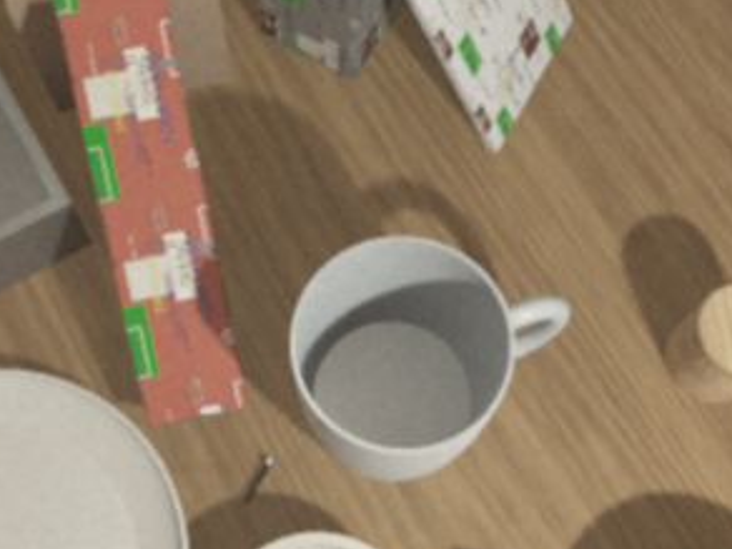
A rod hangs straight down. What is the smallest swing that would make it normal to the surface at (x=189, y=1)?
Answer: ~90°
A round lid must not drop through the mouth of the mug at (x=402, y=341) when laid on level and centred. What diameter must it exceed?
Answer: ~3.3 inches
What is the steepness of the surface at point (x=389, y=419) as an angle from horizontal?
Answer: ~0°
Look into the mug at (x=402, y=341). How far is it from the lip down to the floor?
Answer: ~3.8 inches
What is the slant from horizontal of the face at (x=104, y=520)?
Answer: ~0°
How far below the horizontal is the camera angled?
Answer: ~71°
